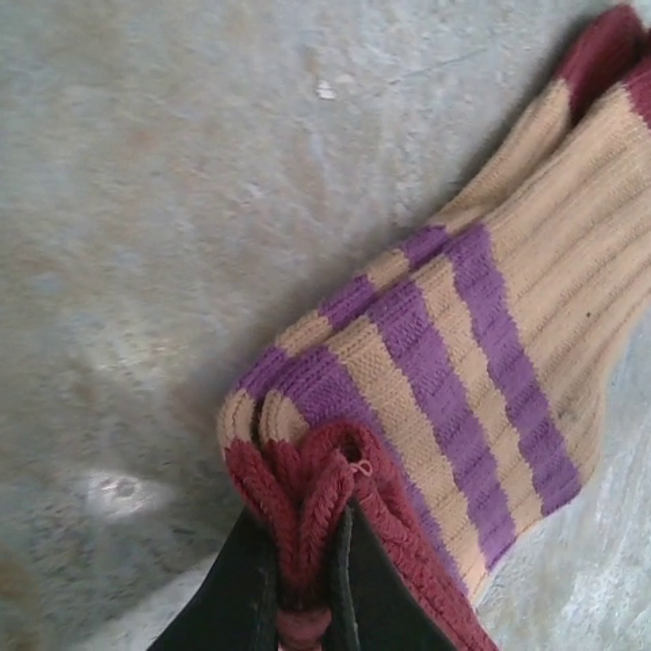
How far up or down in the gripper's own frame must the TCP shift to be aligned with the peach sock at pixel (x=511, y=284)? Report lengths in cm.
2.7 cm up
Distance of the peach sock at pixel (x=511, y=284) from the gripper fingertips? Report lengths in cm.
6.8 cm
